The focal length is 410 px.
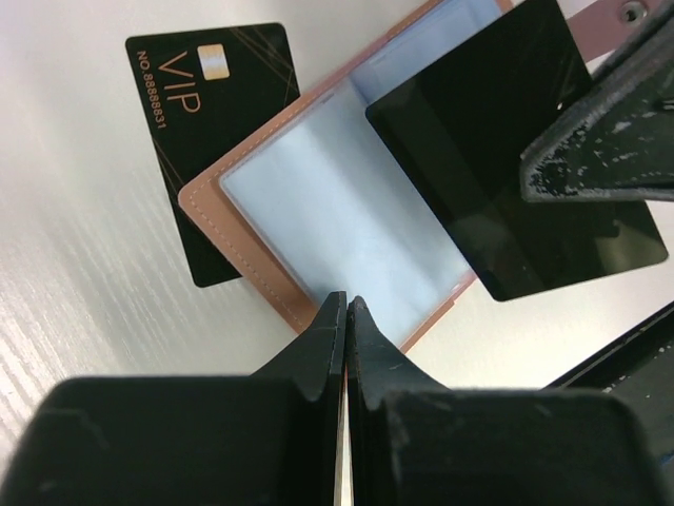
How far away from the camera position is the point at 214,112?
0.142 metres

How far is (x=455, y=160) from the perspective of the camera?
128 mm

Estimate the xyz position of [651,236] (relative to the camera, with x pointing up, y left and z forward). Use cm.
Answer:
(0.5, -8.9, 11.6)

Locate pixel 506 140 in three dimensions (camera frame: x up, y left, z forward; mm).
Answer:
(32, -47, 117)

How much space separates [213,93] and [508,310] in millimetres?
158

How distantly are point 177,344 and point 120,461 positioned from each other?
12.3cm

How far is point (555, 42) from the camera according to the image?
0.329 ft

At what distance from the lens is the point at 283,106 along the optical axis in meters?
0.150

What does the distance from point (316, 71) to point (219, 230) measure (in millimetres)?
69

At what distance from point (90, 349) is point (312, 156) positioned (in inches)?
3.93

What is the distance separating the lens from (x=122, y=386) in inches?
1.34

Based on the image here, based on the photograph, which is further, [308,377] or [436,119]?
[436,119]

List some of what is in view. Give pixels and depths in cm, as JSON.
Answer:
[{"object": "black credit card", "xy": [516, 158], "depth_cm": 11.8}, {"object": "table", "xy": [85, 317], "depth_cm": 13.4}]

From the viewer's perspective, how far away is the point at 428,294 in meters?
0.175

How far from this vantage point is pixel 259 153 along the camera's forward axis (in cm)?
14.2

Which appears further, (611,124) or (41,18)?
(41,18)

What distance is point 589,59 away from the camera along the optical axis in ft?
0.586

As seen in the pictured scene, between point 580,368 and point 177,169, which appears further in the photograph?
point 580,368
